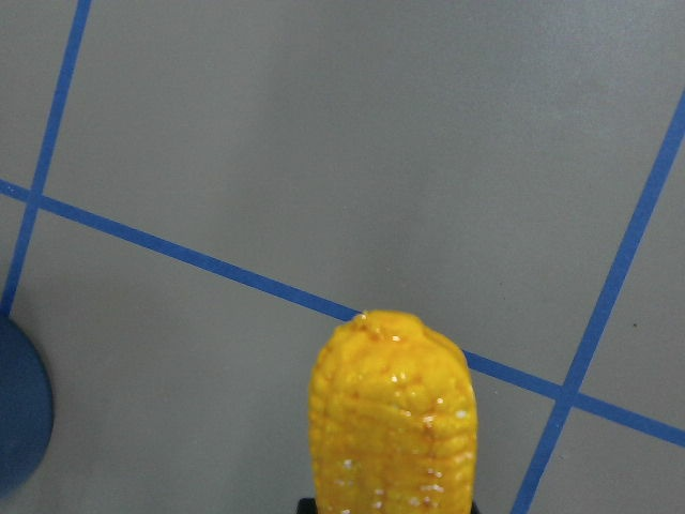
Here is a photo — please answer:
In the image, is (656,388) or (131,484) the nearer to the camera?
(656,388)

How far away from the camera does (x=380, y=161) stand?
0.325 m

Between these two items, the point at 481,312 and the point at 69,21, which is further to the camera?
the point at 69,21

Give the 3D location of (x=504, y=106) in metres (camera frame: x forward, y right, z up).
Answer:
(0.311, 0.102, 0.094)

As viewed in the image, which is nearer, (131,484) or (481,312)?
(481,312)

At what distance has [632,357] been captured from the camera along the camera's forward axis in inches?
12.19

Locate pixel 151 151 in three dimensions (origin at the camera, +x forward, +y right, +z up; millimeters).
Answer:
(348, -135, 73)

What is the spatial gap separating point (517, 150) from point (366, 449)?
218 mm

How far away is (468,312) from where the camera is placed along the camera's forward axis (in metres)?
0.323

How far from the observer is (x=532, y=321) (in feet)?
1.040

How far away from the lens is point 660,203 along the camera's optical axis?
30.1 cm

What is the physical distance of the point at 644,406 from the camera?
12.22 inches

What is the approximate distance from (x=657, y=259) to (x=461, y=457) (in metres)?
0.211

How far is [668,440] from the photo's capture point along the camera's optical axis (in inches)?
12.19

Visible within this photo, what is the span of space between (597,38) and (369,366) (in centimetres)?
25.6

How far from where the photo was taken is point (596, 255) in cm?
30.9

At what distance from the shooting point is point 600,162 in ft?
0.999

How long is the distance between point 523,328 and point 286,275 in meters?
0.160

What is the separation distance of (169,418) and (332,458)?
22.5cm

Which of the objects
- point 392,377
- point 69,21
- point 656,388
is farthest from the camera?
point 69,21

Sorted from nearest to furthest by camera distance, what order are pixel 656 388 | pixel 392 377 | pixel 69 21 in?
pixel 392 377 < pixel 656 388 < pixel 69 21

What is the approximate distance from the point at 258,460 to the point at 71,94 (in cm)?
29.5

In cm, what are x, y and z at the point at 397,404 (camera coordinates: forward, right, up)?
(17.2, 1.9, -5.2)
